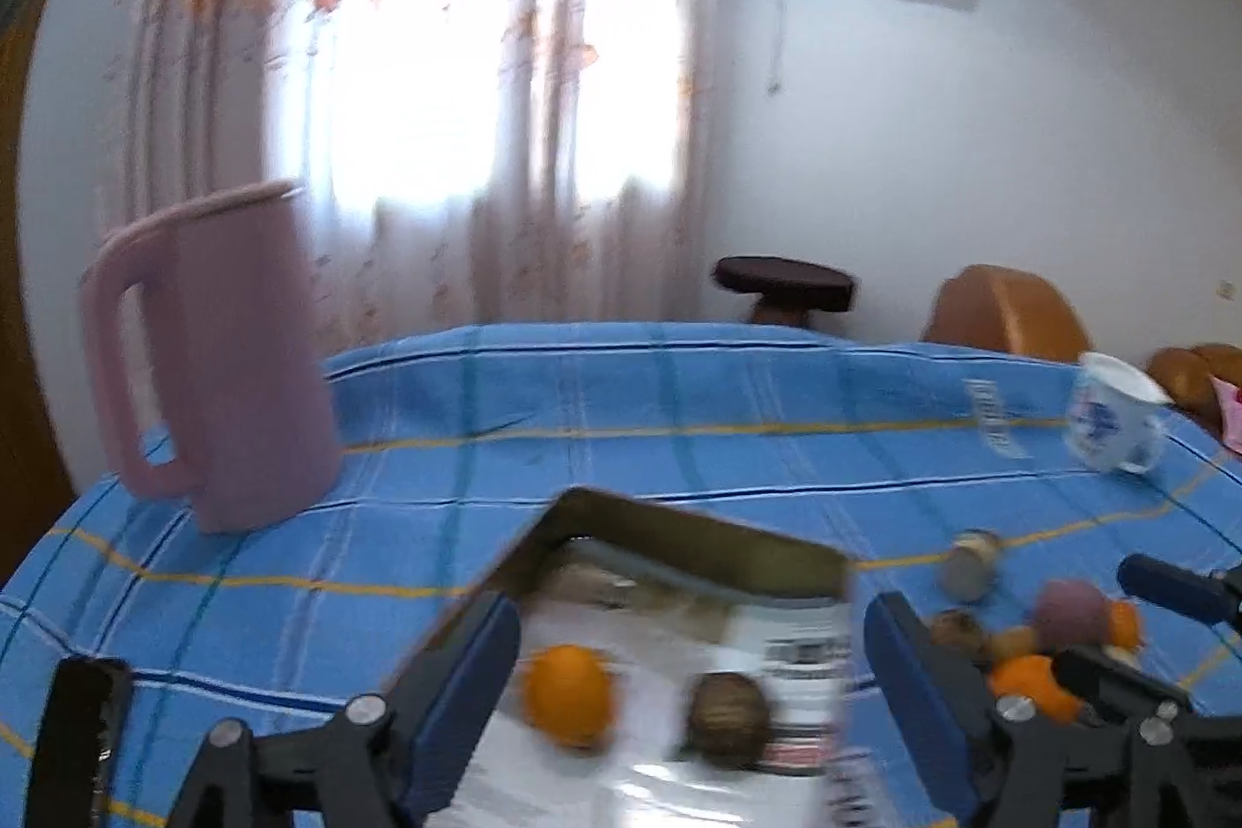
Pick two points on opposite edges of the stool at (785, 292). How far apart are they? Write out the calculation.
Real size ≈ 56.0 cm
Opposite edges: (716, 284), (854, 300)
Size in pixels = sqrt((854 - 716)^2 + (300 - 284)^2) = 139 px
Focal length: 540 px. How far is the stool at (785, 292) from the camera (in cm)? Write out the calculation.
Depth = focal length * real size / size in pixels = 540 * 56.0 / 139 = 217.6 cm
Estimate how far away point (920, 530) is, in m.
0.330
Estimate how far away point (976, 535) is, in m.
0.280
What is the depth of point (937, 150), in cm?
198.8
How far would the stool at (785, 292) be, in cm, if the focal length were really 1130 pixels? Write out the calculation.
Depth = focal length * real size / size in pixels = 1130 * 56.0 / 139 = 455.3 cm
